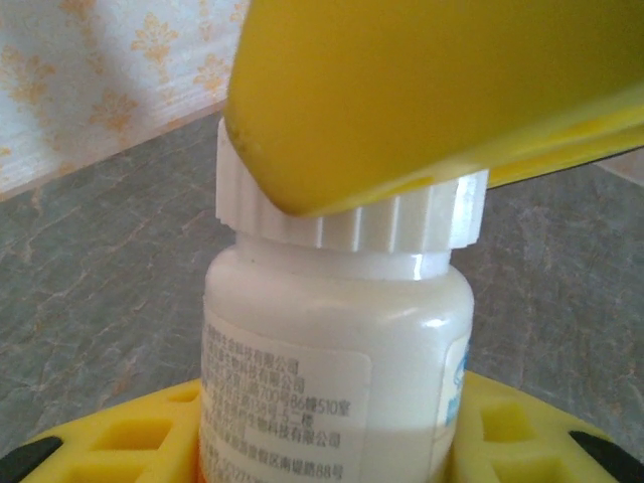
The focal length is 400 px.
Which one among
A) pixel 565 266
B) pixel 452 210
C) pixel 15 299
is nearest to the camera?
pixel 452 210

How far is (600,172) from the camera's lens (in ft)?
1.723

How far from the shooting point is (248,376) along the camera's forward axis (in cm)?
5.6

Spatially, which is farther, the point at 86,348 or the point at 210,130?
the point at 210,130

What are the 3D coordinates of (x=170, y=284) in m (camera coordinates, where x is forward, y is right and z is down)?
(0.347, -0.129, 0.037)

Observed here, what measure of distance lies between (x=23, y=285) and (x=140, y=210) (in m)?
0.119

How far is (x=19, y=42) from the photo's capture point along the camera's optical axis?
0.353m

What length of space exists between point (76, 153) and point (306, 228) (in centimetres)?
48.4

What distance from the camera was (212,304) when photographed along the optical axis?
62 millimetres

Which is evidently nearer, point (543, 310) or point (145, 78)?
point (543, 310)

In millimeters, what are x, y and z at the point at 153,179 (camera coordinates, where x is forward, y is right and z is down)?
(435, -181, -69)

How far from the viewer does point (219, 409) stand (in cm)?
6.0

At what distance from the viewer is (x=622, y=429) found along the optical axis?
0.296m

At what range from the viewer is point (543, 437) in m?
0.060

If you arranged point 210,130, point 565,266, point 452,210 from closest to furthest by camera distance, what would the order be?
point 452,210 < point 565,266 < point 210,130

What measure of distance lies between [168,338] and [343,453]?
289mm

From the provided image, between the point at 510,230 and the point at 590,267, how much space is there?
0.277 ft

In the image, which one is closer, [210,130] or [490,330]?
[490,330]

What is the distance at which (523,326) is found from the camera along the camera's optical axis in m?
0.351

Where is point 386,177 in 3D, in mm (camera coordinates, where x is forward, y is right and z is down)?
(45, 8, -7)

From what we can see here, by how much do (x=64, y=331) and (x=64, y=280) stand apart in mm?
52

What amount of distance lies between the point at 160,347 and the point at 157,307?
38 mm

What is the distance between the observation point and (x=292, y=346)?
5.3 centimetres
